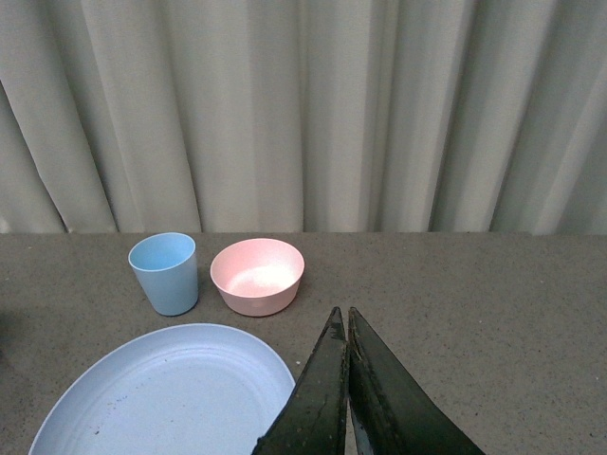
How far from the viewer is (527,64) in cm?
49.8

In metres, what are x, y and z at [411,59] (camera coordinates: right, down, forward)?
(0.149, -0.241, 0.522)

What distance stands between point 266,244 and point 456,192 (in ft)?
1.10

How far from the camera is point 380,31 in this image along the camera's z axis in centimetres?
48.8

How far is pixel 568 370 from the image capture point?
0.40 meters

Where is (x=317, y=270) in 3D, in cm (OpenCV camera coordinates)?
(1.9, 5.6, 55.1)

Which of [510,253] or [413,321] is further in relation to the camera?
[510,253]

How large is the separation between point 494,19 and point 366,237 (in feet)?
1.16

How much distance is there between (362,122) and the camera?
540mm

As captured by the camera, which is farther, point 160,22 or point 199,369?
point 160,22

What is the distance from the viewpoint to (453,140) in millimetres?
595

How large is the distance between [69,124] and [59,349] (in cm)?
30.5

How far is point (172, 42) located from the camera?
49.2 centimetres

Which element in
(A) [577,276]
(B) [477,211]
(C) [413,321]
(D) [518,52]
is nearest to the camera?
(C) [413,321]

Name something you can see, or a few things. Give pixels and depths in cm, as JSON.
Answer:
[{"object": "grey table", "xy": [474, 295], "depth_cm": 50.2}]

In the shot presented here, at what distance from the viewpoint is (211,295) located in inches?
19.91

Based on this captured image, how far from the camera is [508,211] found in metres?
0.66

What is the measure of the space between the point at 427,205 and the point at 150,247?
42.8 centimetres
